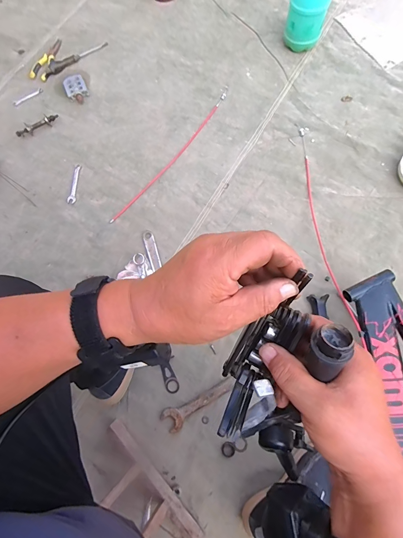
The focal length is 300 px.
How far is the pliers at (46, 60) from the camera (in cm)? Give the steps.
Edges: (61, 42), (29, 77)
Actual size across the line of sight: about 16.7 cm
Size in the image = sqrt((61 - 29)^2 + (77 - 42)^2) = 47 px
Depth = focal length * actual size / size in the image = 300 * 16.7 / 47 = 106.6 cm
